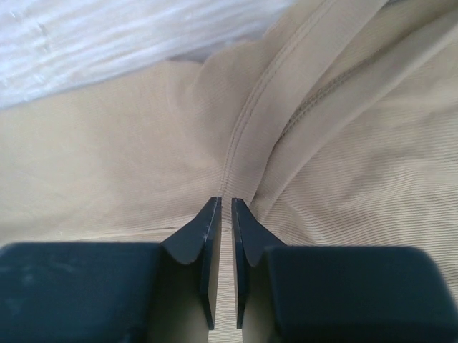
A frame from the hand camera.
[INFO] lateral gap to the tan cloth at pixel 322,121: Right by 50 millimeters
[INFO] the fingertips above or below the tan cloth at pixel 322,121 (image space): Below
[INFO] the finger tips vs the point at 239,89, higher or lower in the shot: Lower
